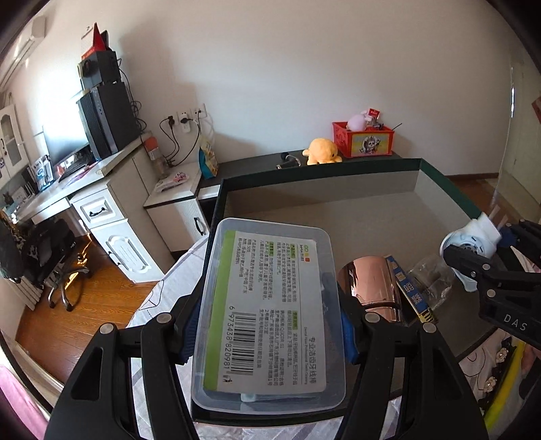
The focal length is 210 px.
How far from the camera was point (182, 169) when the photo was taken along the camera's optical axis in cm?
111.1

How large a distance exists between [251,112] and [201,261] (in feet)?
3.473

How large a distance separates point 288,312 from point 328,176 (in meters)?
0.199

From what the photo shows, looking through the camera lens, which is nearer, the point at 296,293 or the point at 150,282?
the point at 296,293

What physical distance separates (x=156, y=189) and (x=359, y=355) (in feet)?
3.586

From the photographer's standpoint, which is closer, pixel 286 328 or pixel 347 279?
pixel 286 328

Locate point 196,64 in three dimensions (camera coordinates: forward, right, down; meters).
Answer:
(0.831, -0.368, -0.848)

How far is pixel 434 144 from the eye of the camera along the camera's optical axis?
1.201 meters

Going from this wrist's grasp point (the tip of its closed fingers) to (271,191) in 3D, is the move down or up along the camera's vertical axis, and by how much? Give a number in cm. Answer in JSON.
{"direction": "up", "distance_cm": 7.2}

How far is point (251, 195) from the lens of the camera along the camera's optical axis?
246 mm

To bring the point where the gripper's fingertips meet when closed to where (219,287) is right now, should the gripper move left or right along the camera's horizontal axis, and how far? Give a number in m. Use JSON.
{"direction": "left", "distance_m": 0.018}

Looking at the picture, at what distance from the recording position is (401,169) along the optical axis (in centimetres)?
23.4

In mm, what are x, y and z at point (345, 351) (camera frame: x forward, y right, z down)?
(68, 32, 52)

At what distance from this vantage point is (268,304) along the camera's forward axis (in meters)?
0.074

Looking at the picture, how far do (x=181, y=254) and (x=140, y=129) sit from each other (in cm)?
79.9

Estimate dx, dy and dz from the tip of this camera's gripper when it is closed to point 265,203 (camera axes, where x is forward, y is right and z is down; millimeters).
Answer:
(124, 0, -58)

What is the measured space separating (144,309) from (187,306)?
5.70 inches

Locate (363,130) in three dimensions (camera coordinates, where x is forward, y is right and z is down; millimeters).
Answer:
(971, 536, -503)

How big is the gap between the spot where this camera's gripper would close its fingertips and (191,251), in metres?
0.134

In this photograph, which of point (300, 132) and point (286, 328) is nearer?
point (286, 328)

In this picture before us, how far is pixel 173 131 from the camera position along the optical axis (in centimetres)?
103.9

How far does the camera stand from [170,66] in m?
0.809

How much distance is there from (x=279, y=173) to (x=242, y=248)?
161 mm

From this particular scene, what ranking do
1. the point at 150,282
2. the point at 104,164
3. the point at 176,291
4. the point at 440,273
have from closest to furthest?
the point at 440,273, the point at 176,291, the point at 104,164, the point at 150,282

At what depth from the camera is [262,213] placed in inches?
10.17

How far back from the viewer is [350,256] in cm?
19.2

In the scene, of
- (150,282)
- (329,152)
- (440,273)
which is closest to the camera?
(440,273)
